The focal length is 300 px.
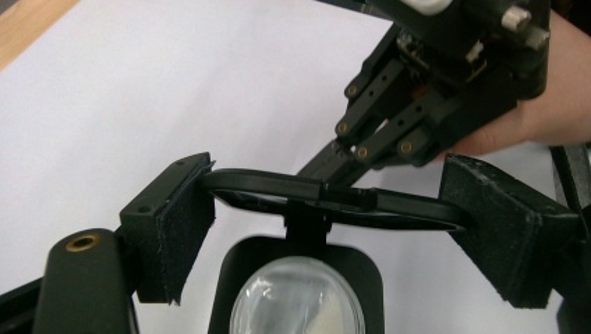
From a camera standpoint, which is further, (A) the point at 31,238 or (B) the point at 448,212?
(A) the point at 31,238

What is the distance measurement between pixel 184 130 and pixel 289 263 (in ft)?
0.569

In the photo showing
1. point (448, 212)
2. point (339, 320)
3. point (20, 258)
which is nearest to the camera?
point (448, 212)

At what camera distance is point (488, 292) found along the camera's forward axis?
224 millimetres

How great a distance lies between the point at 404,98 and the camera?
167mm

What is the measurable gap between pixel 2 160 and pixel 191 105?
14.9 cm

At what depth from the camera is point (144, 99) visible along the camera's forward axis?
0.272 metres

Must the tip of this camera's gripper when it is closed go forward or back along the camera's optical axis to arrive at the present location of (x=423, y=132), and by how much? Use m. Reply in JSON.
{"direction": "forward", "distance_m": 0.026}

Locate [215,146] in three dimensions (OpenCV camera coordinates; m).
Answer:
(-0.068, -0.017, 0.258)

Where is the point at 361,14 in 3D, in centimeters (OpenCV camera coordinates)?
(7.8, -18.0, 35.4)

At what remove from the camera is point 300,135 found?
0.272m

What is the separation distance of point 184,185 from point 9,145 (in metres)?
0.257

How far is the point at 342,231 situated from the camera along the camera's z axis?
23.6 cm

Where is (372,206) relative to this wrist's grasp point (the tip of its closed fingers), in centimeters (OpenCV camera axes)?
(1.0, 0.8, -3.4)

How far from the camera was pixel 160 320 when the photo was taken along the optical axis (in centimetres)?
19.5

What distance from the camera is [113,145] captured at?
0.816 ft

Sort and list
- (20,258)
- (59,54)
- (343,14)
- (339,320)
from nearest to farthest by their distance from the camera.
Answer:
(339,320) < (20,258) < (59,54) < (343,14)

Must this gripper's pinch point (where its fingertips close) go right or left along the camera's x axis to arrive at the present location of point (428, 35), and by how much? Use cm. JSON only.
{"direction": "right", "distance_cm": 3.7}

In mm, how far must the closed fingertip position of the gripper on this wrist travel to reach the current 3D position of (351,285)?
60

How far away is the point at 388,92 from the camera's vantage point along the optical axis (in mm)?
162

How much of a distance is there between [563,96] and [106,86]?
0.330 meters

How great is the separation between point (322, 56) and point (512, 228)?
0.923 ft

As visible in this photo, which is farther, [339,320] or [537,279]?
[339,320]

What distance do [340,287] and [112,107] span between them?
248 mm

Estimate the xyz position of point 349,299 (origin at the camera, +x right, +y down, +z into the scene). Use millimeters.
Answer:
(24, 59, 134)

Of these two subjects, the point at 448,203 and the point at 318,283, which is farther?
the point at 318,283

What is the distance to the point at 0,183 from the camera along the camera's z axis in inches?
8.89
